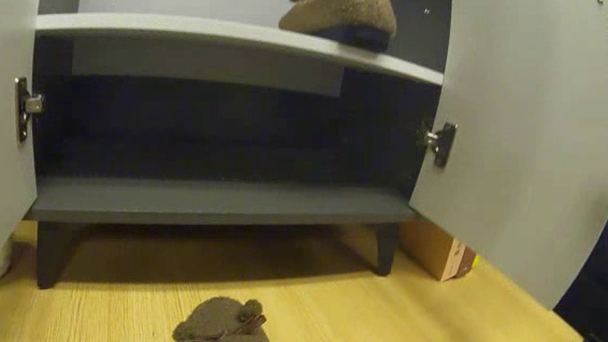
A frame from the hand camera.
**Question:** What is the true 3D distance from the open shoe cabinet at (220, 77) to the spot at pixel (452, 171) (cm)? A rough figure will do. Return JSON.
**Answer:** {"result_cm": 45}

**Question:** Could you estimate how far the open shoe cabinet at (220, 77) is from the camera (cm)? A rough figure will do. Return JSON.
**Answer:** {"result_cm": 62}

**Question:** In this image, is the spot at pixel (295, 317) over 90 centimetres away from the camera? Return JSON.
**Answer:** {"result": false}

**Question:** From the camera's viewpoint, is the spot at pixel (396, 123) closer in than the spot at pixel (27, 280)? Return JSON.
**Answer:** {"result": false}

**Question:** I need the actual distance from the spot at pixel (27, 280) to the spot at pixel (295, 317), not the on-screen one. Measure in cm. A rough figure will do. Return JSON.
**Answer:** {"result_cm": 33}

